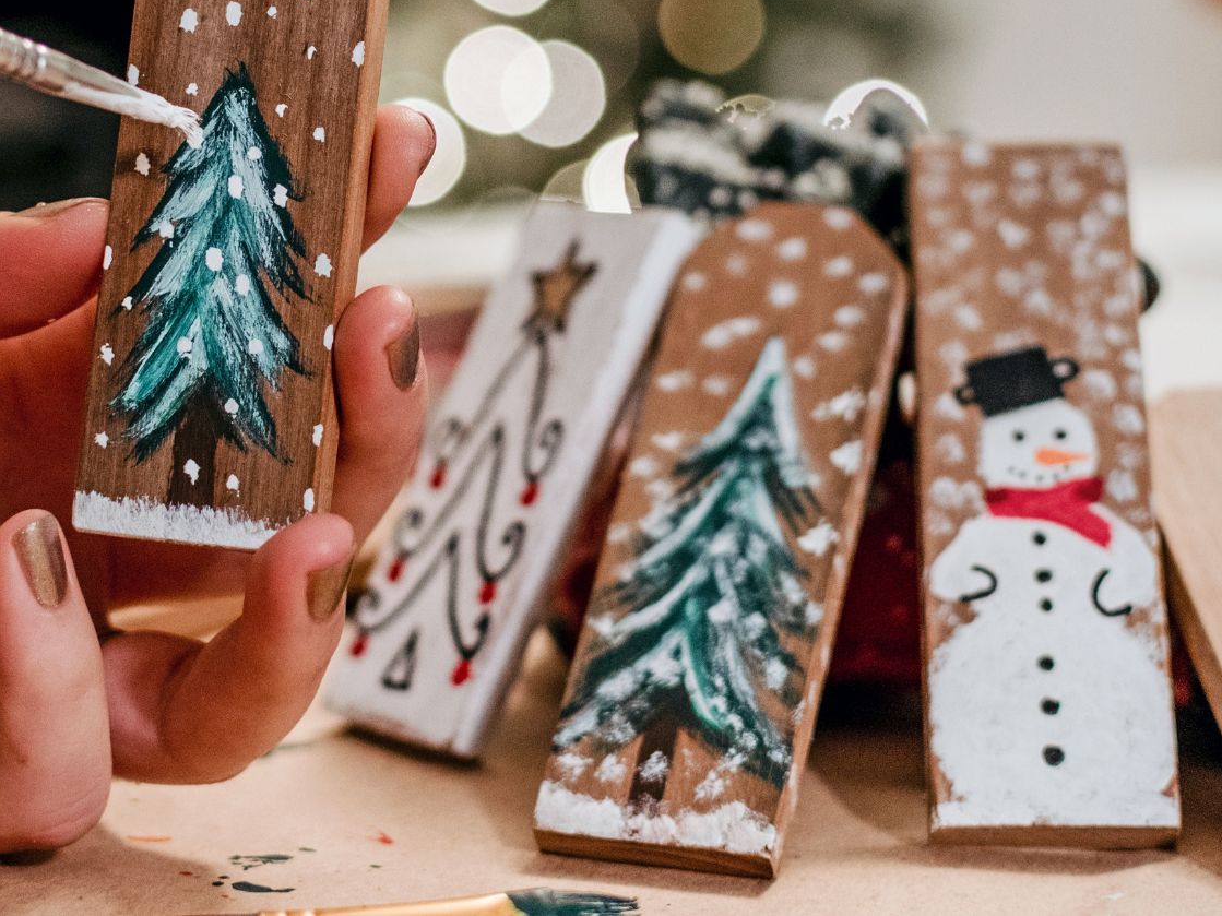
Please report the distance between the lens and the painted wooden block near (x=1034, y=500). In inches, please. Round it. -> 14
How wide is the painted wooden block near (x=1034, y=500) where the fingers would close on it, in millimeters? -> 35
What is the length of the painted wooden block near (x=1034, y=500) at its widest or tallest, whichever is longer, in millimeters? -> 106
